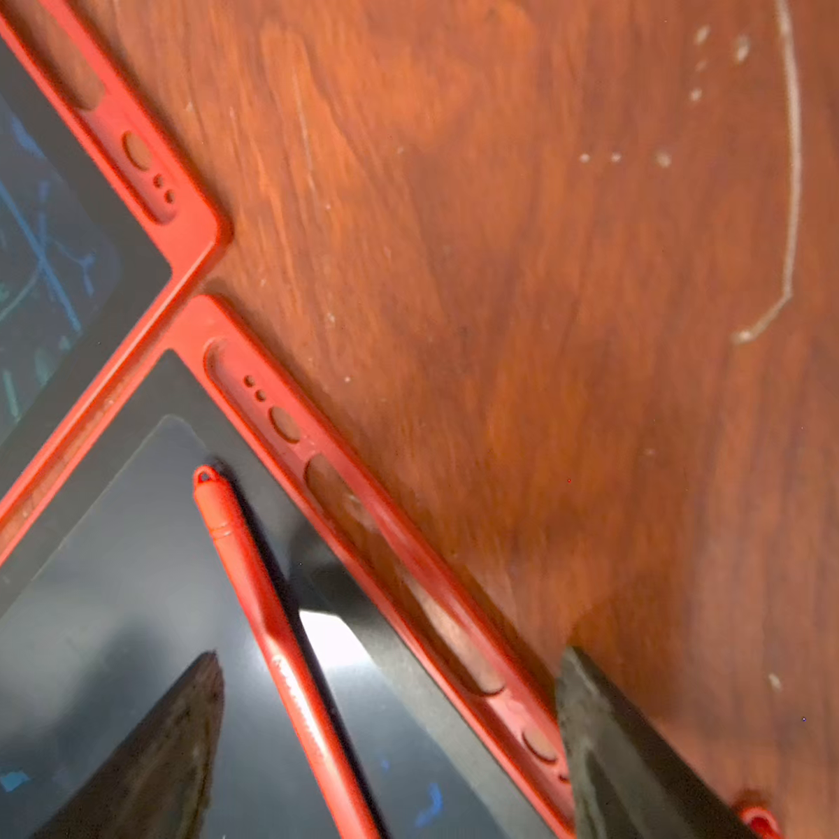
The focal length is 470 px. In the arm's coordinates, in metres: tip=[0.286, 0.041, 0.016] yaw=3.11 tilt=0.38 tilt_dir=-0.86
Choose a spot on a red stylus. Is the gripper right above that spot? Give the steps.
Red stylus: pixel (277, 640)
Where the gripper would land: (407, 660)
Gap right in the picture ≈ -0.029 m
Gap up in the picture ≈ 0.002 m
Picture right, in the arm's axes = (cos(yaw), sin(yaw)) = (cos(3.11), sin(3.11)) = (-1.000, 0.032)
Picture up, in the arm's axes = (-sin(yaw), cos(yaw)) = (-0.032, -1.000)
Move = gap right · picture right + gap up · picture up = -0.029 · (-1.000, 0.032) + 0.002 · (-0.032, -1.000) = (0.029, -0.003) m
Target = tip + move = (0.286, 0.041) + (0.029, -0.003) = (0.315, 0.038) m
Length of the move = √(0.029² + (-0.003)²) = 0.029 m
Lined up (within 0.02 m)? 0.029 ≥ 0.02, so no
